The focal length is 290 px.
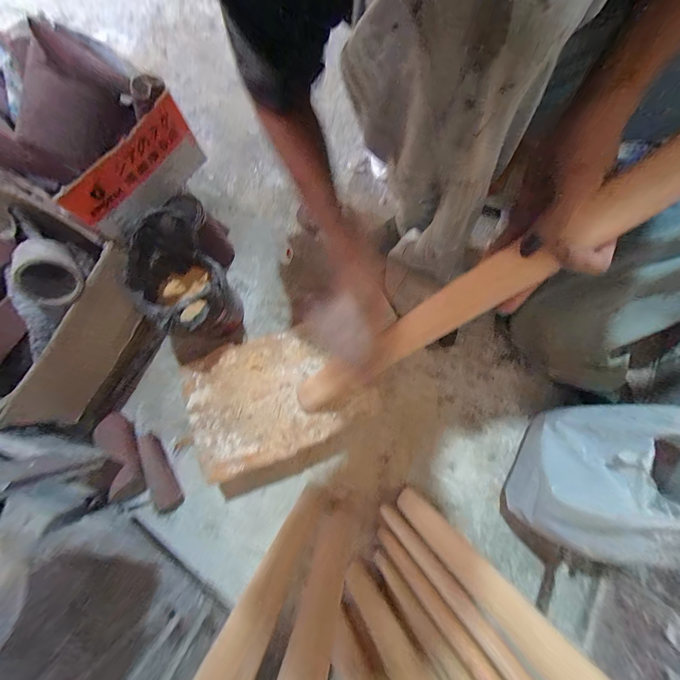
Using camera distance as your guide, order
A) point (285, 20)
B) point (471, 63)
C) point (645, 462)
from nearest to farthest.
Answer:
1. point (471, 63)
2. point (285, 20)
3. point (645, 462)

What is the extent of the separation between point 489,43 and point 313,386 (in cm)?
33.9

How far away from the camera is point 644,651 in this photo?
0.343m

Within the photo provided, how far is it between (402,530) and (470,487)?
13.8cm

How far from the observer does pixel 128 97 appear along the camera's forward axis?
38.4 cm

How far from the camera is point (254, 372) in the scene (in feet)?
1.425

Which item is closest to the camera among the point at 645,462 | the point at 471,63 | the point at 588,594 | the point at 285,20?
the point at 471,63

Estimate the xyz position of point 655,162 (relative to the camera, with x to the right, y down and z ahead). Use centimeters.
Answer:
(21.8, -12.2, 19.9)

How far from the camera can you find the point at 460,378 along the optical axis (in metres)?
0.514

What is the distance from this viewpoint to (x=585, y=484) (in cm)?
35.1

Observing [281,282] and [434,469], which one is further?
[281,282]

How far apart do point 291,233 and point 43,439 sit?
0.505m

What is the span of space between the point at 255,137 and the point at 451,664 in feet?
2.980

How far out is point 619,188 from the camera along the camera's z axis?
209 mm

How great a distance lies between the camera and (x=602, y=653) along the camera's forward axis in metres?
0.377

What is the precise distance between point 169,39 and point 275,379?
946 millimetres

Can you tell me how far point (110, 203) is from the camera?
381mm

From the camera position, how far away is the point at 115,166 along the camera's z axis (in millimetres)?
359

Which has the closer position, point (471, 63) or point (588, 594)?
point (471, 63)

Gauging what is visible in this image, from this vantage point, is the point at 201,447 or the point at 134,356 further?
the point at 134,356

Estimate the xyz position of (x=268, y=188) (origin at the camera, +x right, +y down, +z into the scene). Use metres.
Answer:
(-0.151, -0.321, 0.613)

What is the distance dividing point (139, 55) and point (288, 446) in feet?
3.248

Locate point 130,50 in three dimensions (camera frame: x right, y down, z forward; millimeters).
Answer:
(-516, -712, 710)
